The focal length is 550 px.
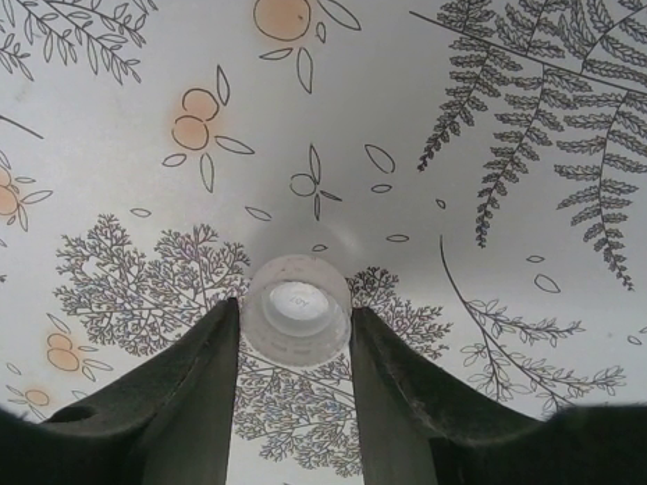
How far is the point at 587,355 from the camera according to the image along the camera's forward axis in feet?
0.541

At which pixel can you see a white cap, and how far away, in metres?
(295, 309), 0.146 metres

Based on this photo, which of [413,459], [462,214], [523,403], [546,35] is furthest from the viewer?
[523,403]

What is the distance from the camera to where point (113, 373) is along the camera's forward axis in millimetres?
182

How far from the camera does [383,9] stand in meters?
0.121

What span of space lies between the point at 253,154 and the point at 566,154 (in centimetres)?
7.7

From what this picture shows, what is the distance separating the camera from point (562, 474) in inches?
1.44

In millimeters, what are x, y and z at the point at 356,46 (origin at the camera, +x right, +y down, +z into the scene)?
(8, -45, 125)

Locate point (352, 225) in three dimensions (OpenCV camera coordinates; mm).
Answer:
(8, -4, 148)

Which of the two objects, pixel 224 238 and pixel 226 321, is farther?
pixel 224 238

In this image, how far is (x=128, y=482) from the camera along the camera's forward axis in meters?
0.053

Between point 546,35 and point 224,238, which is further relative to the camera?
point 224,238

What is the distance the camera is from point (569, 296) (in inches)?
6.10

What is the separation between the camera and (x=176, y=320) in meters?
0.169

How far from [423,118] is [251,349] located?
3.49 inches

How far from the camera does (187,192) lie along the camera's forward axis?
0.479ft

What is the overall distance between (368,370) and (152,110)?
0.082 meters
